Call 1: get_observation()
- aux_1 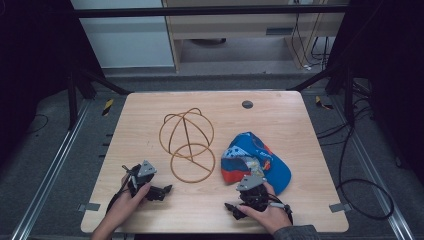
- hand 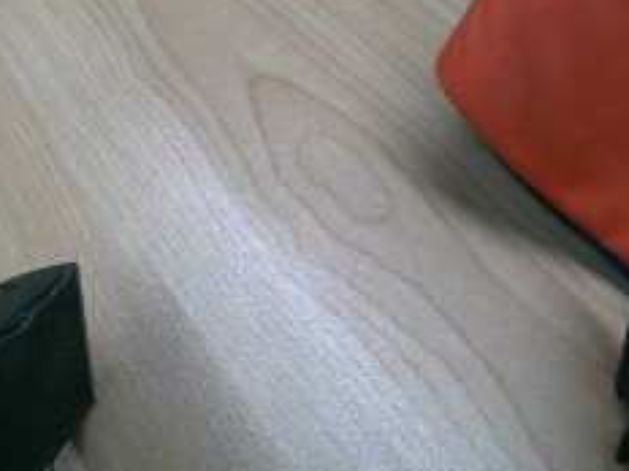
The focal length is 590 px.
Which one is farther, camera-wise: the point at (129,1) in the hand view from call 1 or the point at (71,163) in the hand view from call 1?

the point at (129,1) in the hand view from call 1

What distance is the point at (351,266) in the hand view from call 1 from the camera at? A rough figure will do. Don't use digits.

eleven centimetres

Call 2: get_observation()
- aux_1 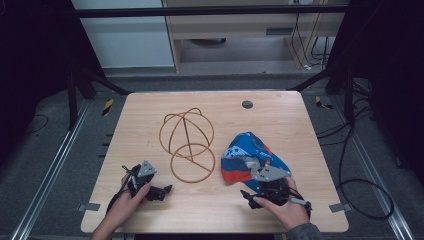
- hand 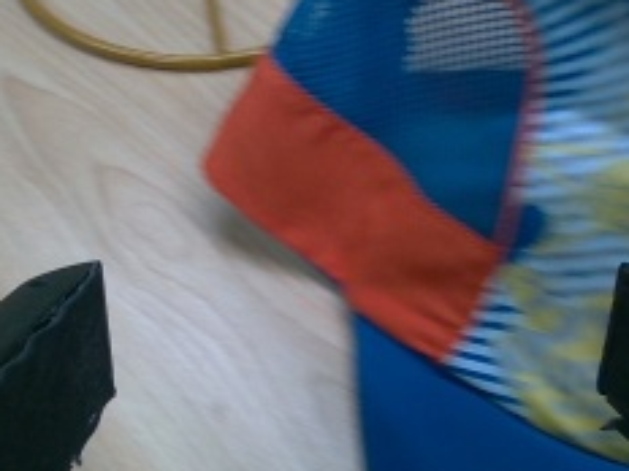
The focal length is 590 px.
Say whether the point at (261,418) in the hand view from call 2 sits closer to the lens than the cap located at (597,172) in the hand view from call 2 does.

no

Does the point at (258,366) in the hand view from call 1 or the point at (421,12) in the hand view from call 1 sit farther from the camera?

the point at (421,12) in the hand view from call 1

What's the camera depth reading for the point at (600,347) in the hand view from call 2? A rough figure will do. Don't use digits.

twelve centimetres

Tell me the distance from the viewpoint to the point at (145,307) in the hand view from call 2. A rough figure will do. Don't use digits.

seventeen centimetres

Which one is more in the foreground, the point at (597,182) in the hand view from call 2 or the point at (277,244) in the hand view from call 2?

the point at (597,182) in the hand view from call 2

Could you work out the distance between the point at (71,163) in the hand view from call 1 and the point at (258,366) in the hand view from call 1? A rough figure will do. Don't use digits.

six centimetres

